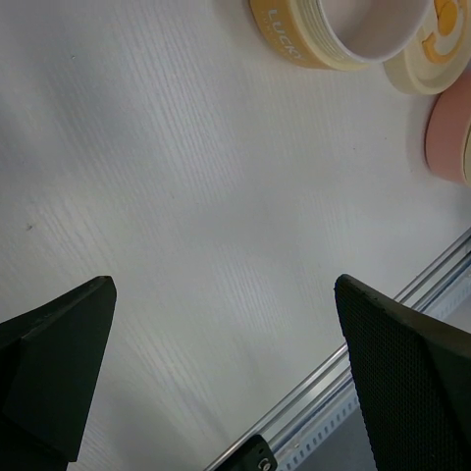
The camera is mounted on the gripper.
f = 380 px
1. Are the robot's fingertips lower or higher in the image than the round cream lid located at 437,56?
lower
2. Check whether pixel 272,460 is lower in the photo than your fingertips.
yes
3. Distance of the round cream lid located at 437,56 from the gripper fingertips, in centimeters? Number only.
31.3
